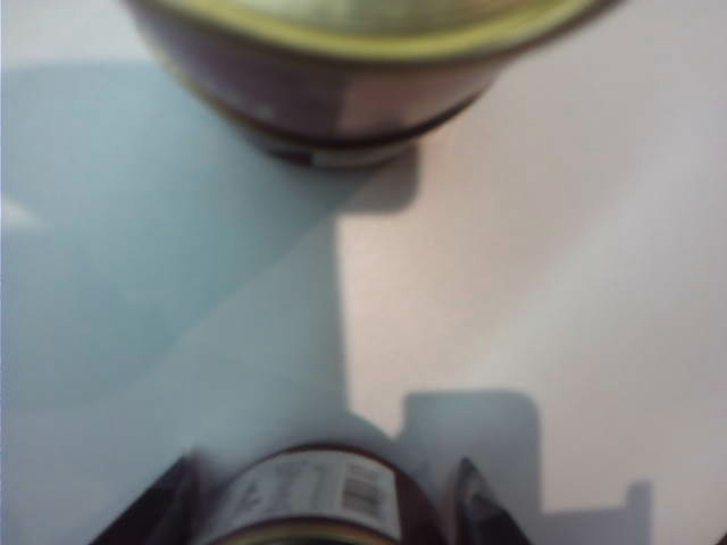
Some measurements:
Which is nearer to us in this shot, the can at (310, 499) or pixel (690, 332)? (Use "null" if it's out of view.)
The can at (310, 499).
How far does pixel (64, 311) lie from the point of view of this shot? (Unit: mm)
Approximately 97 mm.
What depth does the camera see pixel (326, 252) at? (Unit: mm)
Approximately 100 mm.
